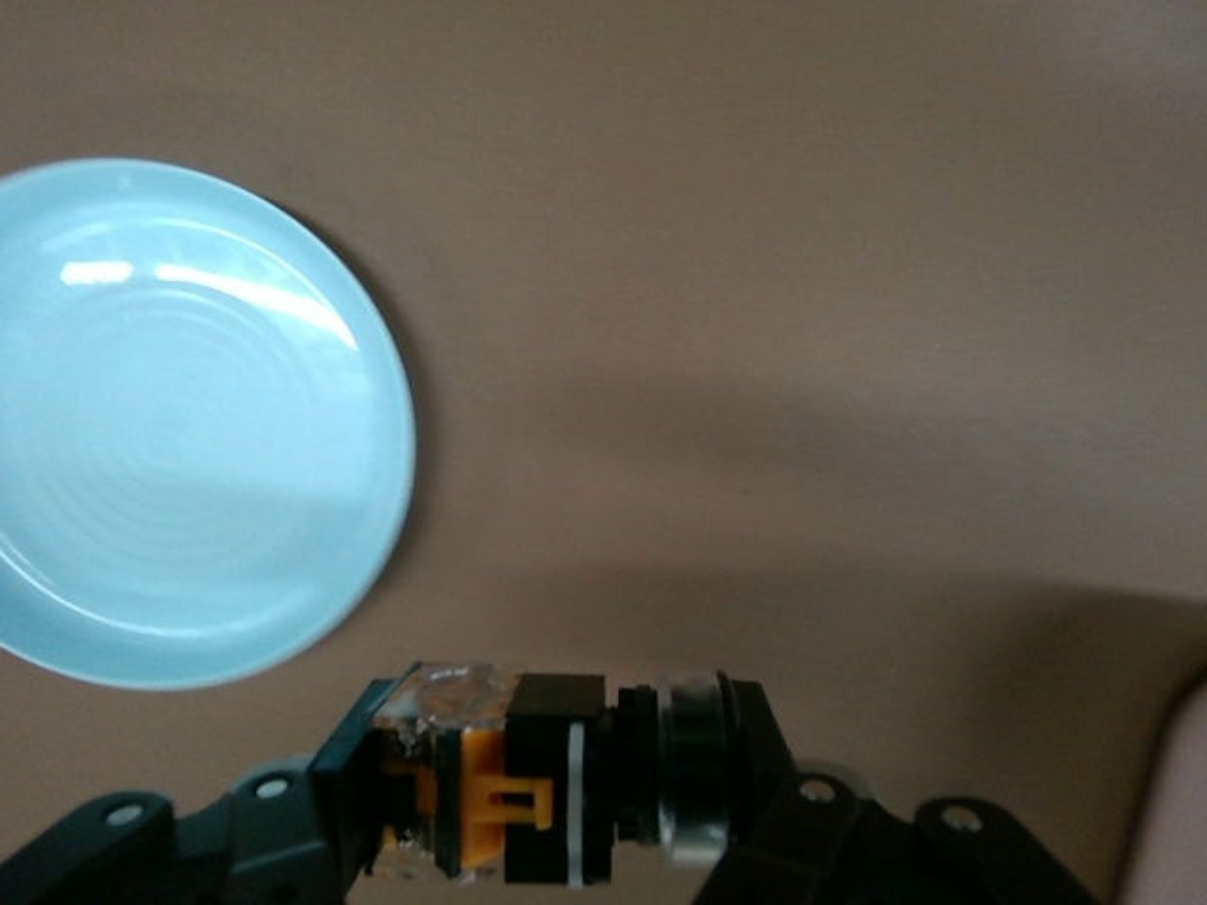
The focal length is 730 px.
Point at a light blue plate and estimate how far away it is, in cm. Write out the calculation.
Pixel: (208, 419)
Endpoints: (207, 176), (207, 683)
Span in the image = 683 - 176 = 507 px
Actual span ≈ 18.1 cm
Distance from the camera = focal length × actual span / span in the image = 730 × 18.1 / 507 = 26.1 cm
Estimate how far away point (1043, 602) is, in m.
0.31
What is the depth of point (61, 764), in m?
0.28
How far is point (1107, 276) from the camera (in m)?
0.29
